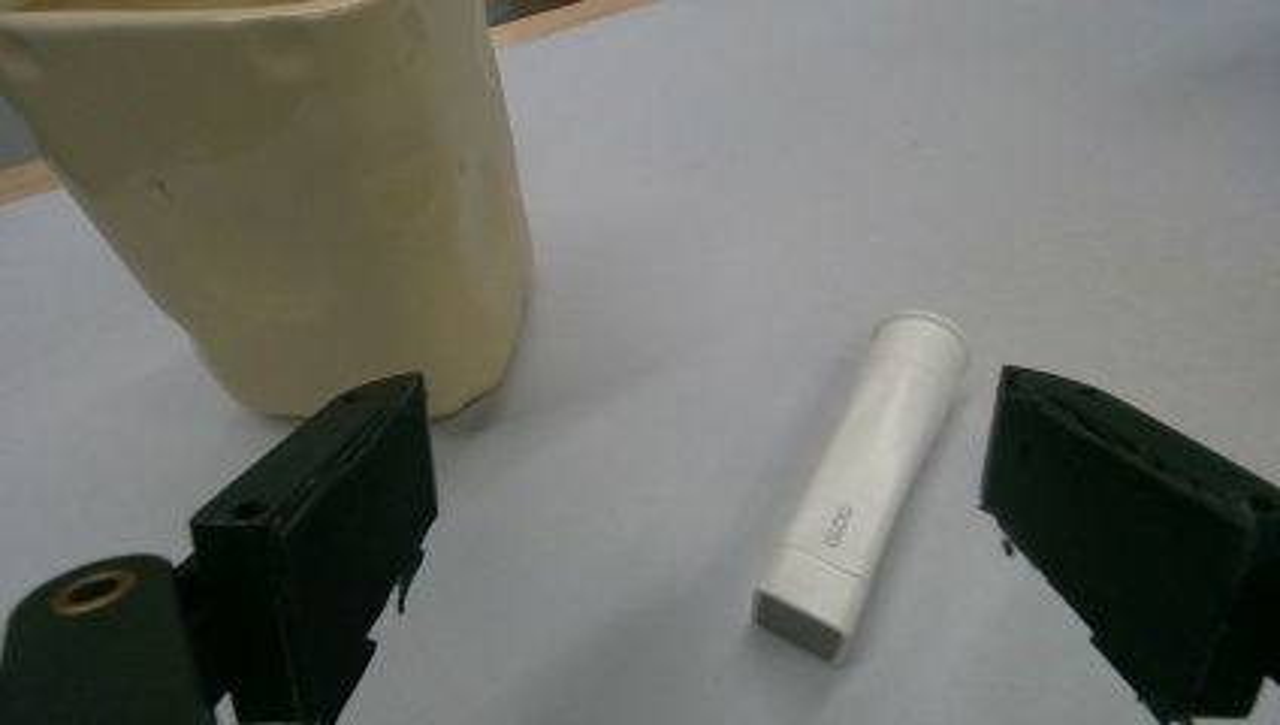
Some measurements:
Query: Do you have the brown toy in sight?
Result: Nope
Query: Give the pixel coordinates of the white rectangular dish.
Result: Not in view
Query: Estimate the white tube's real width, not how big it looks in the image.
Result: 1.9 cm
